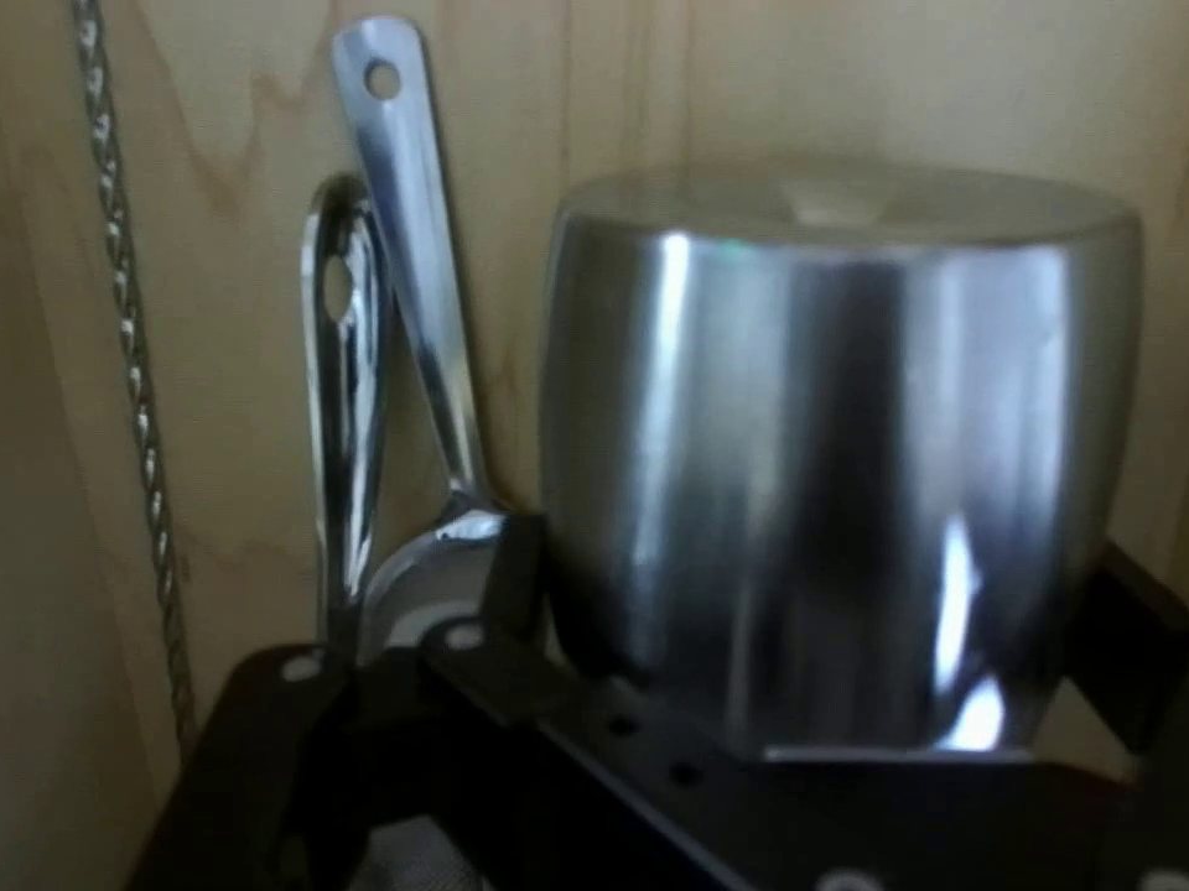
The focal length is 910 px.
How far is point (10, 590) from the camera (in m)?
0.18
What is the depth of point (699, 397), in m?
0.11
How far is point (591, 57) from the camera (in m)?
0.17
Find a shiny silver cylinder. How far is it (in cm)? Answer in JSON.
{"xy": [842, 332], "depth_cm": 10.6}
